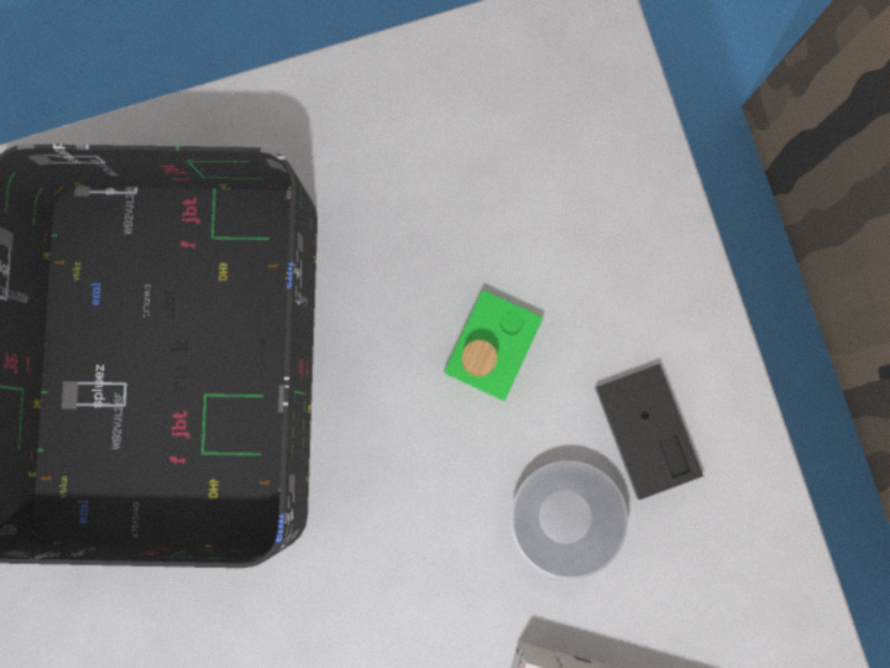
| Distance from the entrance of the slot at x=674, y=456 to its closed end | 0.6 centimetres |
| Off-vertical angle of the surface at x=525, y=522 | 41 degrees |
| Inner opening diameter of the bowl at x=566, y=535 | 8.4 centimetres |
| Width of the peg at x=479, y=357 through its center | 2.6 centimetres |
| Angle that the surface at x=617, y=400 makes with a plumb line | 90 degrees |
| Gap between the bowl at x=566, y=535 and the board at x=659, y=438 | 2.1 centimetres |
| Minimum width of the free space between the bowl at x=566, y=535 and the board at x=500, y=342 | 5.9 centimetres |
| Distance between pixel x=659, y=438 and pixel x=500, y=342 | 14.4 centimetres |
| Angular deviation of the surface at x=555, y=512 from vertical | 90 degrees |
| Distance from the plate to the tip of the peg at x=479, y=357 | 2.2 centimetres |
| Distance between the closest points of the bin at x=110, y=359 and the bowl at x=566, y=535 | 15.7 centimetres |
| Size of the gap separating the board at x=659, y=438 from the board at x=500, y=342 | 6.0 centimetres |
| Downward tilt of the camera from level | 84 degrees |
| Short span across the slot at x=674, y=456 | 1.5 centimetres |
